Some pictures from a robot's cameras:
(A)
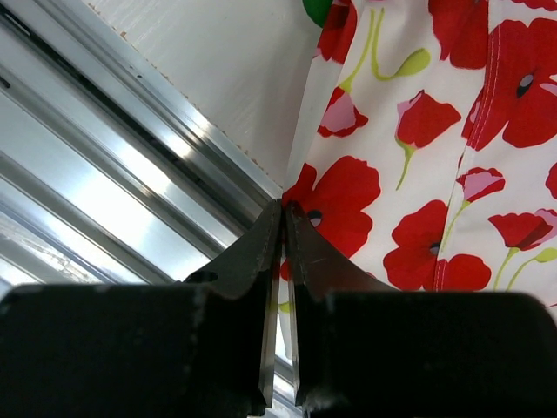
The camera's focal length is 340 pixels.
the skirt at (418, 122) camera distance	18.3 centimeters.
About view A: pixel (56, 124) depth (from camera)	15.6 centimeters.
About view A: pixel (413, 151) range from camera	18.5 centimeters.
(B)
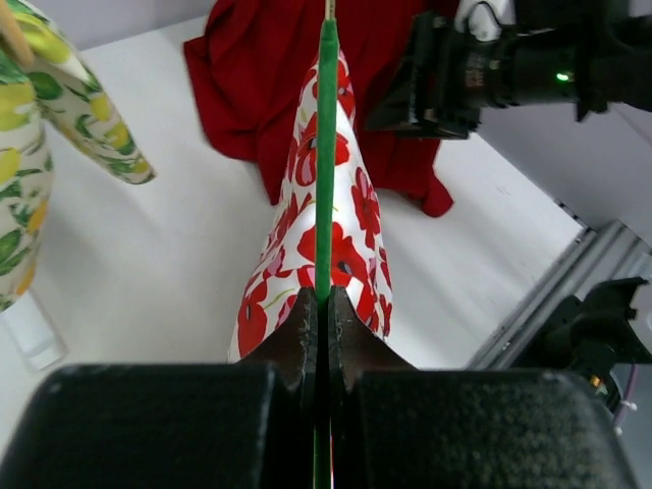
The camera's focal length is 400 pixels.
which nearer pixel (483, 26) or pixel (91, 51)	Pixel (483, 26).
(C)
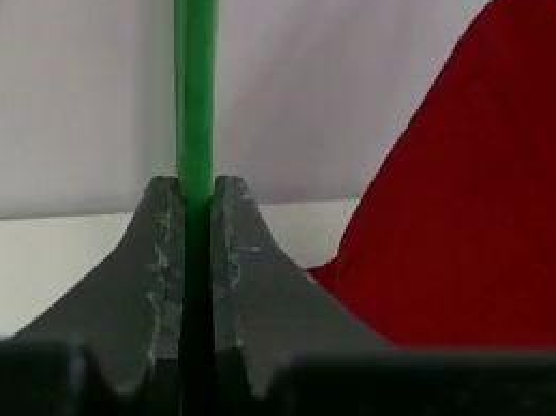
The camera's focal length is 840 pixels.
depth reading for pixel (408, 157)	40.3 centimeters.
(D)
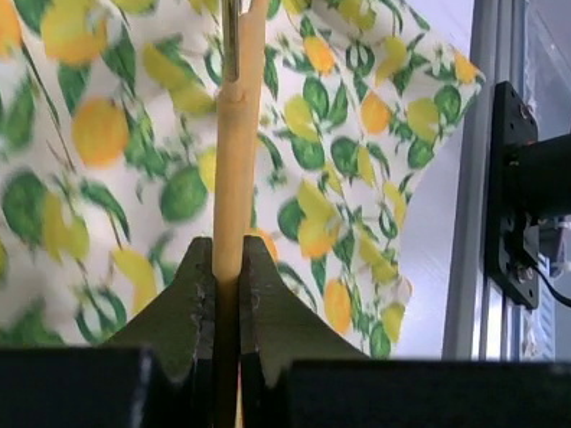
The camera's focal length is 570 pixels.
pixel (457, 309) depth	38.6 centimeters.
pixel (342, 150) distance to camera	29.2 centimeters.
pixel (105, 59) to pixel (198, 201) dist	6.3 centimeters.
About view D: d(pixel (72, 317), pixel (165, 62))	10.7 centimeters.
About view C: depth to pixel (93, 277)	9.8 centimeters.
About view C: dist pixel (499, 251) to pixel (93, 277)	30.7 centimeters.
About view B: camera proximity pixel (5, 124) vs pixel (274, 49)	Pixel (5, 124).
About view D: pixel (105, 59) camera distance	20.3 centimeters.
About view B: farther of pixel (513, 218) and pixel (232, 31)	Pixel (513, 218).
